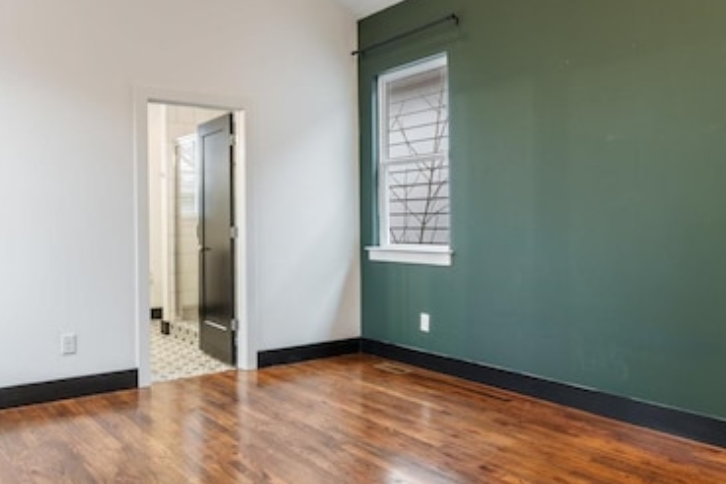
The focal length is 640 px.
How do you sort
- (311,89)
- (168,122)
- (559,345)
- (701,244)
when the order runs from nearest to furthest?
(701,244) → (559,345) → (311,89) → (168,122)

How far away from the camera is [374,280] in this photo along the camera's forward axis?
17.1 feet

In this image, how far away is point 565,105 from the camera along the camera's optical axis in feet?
12.4

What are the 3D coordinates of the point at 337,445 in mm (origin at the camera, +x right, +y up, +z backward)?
(-132, -994, -3151)

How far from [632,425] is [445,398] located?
40.9 inches

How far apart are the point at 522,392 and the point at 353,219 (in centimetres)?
196

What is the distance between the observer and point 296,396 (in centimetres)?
402

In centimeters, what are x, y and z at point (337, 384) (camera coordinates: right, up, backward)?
(-18, -96, -432)

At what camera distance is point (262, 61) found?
15.5 feet

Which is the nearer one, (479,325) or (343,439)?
(343,439)

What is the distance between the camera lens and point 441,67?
15.4 feet

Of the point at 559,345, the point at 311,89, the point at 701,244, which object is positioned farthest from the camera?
the point at 311,89

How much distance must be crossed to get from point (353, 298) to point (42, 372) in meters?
2.43

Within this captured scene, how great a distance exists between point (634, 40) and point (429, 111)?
1645mm

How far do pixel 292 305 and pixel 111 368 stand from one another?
144cm

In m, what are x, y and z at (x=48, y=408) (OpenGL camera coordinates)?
(-1.87, -0.99, -3.69)

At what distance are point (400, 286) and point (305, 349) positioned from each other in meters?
0.89

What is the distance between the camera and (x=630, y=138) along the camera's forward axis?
3506 millimetres

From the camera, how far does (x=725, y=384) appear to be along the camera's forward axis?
318cm

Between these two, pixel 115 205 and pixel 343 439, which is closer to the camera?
pixel 343 439

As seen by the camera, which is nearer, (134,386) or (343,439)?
(343,439)

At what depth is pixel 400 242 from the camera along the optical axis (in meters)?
5.15

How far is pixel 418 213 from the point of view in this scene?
497 cm
